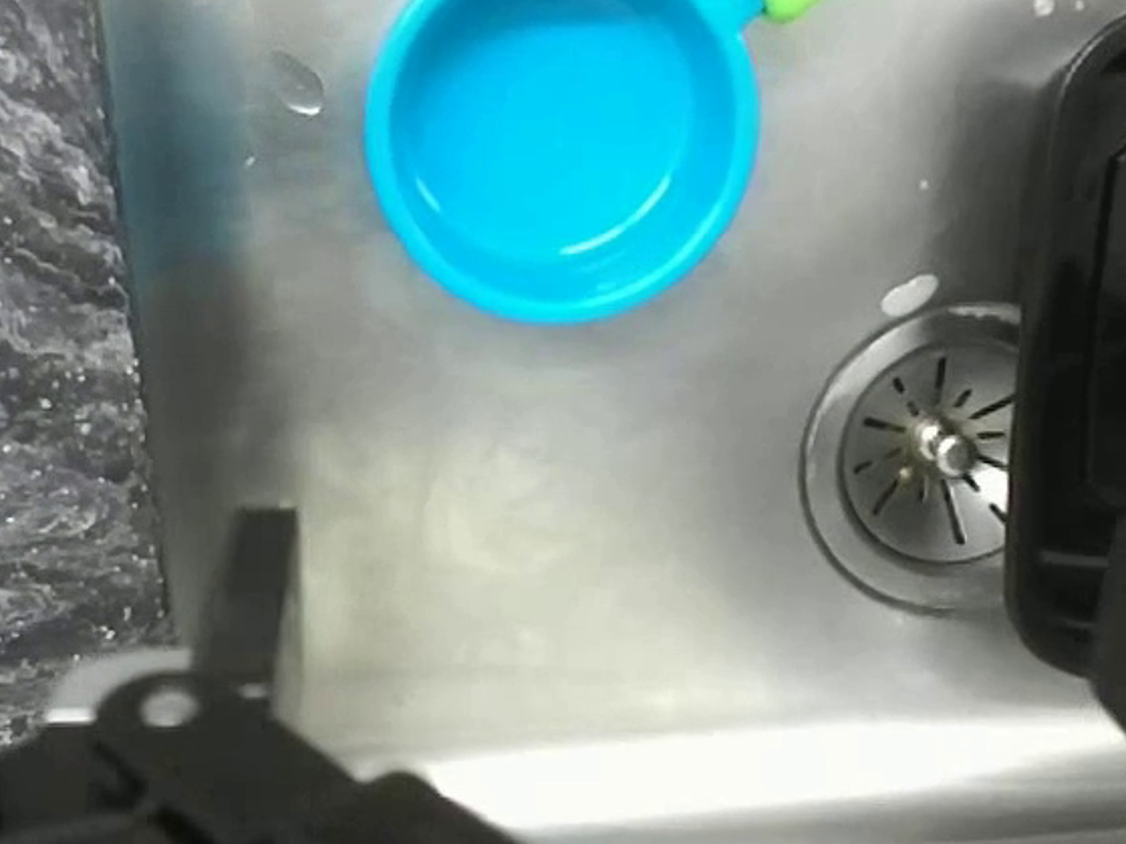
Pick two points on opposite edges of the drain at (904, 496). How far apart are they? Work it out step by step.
Physical size ≈ 10.6 cm
Edge pixels: (899, 603), (915, 319)
Apparent size = sqrt((915 - 899)^2 + (603 - 319)^2) = 284 px
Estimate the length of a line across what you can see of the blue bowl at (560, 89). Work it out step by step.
Physical size ≈ 11.9 cm
Edge pixels: (365, 116), (756, 127)
Apparent size = sqrt((756 - 365)^2 + (127 - 116)^2) = 391 px
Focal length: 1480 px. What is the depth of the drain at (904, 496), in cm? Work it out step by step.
Depth = focal length * physical size / apparent size = 1480 * 10.6 / 284 = 55.2 cm
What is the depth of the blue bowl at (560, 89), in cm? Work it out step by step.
Depth = focal length * physical size / apparent size = 1480 * 11.9 / 391 = 45.0 cm
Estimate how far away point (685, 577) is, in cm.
53.6
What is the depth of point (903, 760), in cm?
54.9
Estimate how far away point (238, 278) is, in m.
0.488
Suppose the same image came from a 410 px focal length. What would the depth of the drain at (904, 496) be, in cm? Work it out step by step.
Depth = focal length * physical size / apparent size = 410 * 10.6 / 284 = 15.3 cm
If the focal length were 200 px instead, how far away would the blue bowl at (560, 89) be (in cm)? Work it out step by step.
Depth = focal length * physical size / apparent size = 200 * 11.9 / 391 = 6.1 cm
